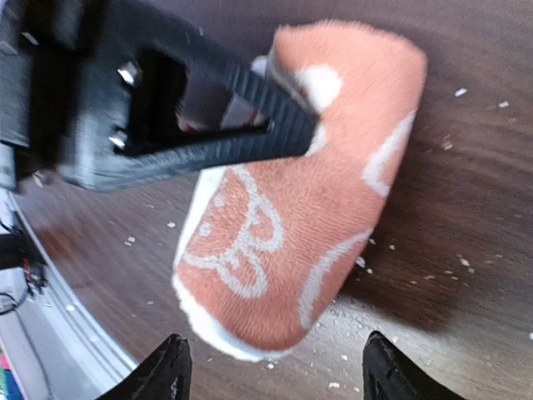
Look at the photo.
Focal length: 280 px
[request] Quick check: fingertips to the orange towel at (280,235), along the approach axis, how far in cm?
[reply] 2.1 cm
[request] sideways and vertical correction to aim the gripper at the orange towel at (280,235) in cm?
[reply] 0.2 cm right, 3.6 cm up
